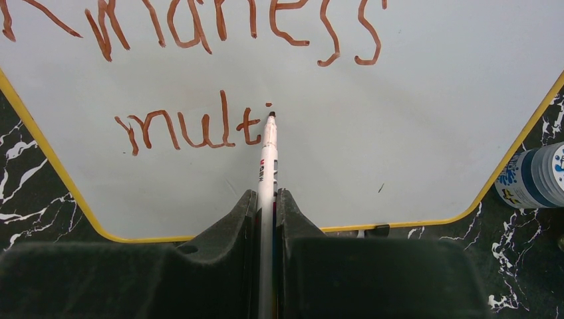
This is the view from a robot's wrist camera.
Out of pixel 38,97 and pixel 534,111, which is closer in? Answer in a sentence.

Pixel 38,97 is in front.

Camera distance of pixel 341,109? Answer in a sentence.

It's about 19.2 centimetres away.

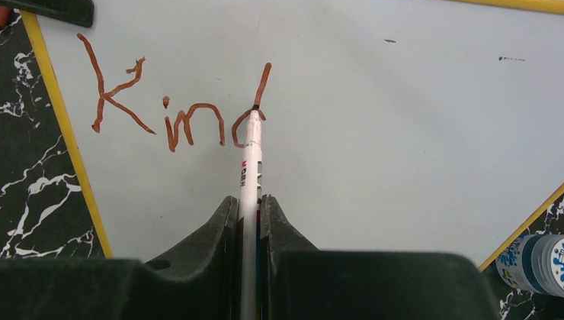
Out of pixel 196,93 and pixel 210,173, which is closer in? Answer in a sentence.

Pixel 196,93 is in front.

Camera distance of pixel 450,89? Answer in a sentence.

It's about 19.1 centimetres away.

